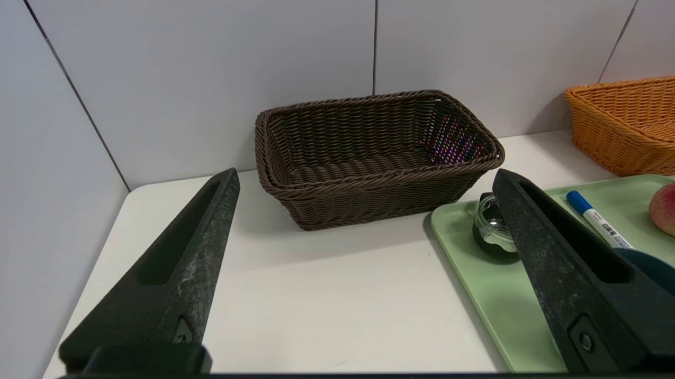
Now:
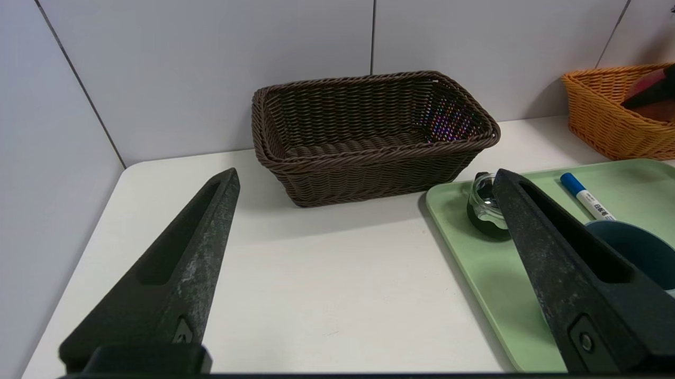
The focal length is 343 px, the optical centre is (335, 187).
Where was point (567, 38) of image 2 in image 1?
[568, 54]
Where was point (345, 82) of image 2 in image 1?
[348, 103]
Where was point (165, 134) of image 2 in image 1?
[169, 157]
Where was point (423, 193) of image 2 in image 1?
[428, 213]
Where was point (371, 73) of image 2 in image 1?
[374, 93]
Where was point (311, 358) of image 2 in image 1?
out of view
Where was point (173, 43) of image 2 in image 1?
[176, 69]
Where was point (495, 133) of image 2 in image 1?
[500, 154]
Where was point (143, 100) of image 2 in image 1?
[147, 125]
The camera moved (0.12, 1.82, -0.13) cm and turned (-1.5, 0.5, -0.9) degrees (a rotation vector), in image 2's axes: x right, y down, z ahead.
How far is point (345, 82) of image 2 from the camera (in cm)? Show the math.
Same point in image 1: (348, 103)
Lens distortion: small
Without the rotation = (348, 103) rotated by (1.5, -0.5, 0.9) degrees = (346, 94)
Disparity in y = 94 − 82 = 12 px
Pixels from centre = 94 − 187 = -93 px
Depth = (focal length × move down − pixels from centre × move ahead) / disparity = (343 × 1.82 − (-93) × (-0.13)) / 12 = (624.26 − 12.09) / 12 = 612.17 / 12 = 51.0 cm
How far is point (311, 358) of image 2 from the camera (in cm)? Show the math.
Same point in image 1: out of view, so can't triangulate
Depth ≈ 30.6 cm
